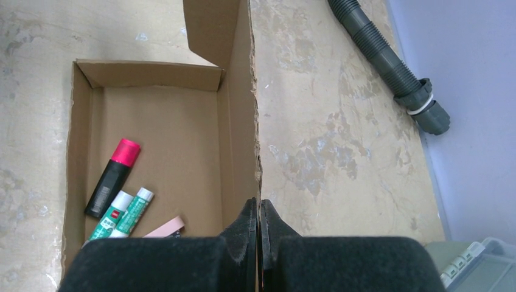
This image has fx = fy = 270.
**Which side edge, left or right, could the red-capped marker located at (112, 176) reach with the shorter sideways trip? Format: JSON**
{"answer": "left"}

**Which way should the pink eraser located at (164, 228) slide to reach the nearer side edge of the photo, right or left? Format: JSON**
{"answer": "left"}

